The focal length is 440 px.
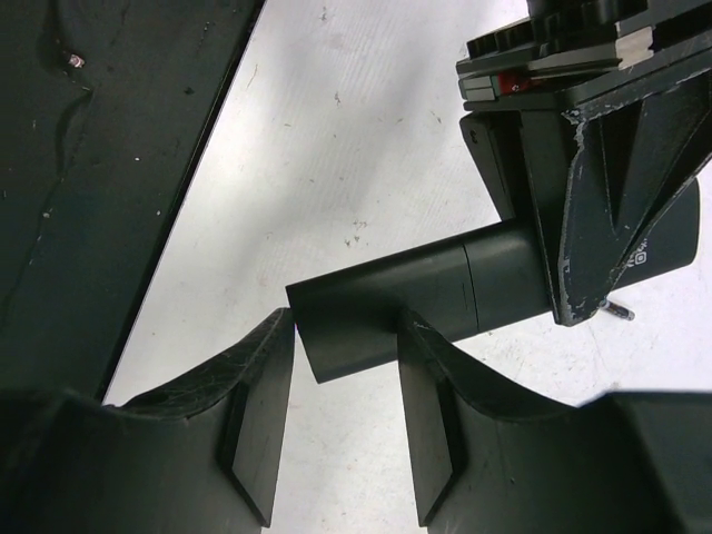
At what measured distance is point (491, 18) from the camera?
1.058ft

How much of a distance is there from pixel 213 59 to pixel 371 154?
0.119m

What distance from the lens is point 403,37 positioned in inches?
11.99

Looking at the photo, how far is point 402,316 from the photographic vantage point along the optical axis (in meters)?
0.140

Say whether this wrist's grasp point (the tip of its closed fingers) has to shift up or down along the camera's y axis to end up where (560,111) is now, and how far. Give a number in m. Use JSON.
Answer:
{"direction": "up", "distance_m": 0.058}

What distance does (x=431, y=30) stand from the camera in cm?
31.0

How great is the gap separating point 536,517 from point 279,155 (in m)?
0.275

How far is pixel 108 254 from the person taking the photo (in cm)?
27.2

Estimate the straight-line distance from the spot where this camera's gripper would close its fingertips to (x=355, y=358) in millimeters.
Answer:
16

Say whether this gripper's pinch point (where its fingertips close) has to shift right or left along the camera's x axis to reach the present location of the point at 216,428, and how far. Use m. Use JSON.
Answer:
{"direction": "left", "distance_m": 0.017}

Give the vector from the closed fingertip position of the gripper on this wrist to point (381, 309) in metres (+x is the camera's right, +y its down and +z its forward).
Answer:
(0.012, -0.003, 0.002)

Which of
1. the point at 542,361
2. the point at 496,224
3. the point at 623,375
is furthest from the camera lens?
the point at 623,375

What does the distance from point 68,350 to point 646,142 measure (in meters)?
0.319

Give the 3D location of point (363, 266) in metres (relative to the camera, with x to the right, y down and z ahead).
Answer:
(0.003, 0.000, 0.156)

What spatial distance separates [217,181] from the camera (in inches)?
11.22

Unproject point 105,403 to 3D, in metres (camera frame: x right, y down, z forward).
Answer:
(-0.164, 0.091, 0.286)

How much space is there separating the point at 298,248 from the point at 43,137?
164mm

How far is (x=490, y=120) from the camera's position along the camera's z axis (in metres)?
0.151

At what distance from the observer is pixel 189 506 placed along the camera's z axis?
0.061m

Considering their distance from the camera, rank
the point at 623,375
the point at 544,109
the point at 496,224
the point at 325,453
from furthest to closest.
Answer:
the point at 623,375 > the point at 325,453 > the point at 496,224 > the point at 544,109

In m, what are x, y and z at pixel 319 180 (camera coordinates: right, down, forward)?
(-0.024, -0.059, 0.306)

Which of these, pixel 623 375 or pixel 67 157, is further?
pixel 623 375

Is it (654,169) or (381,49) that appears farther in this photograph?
(381,49)

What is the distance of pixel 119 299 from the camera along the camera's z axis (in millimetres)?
280

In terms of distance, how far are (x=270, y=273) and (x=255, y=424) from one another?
22.4 cm

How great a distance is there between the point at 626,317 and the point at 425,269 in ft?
1.176

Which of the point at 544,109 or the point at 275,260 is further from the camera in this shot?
the point at 275,260
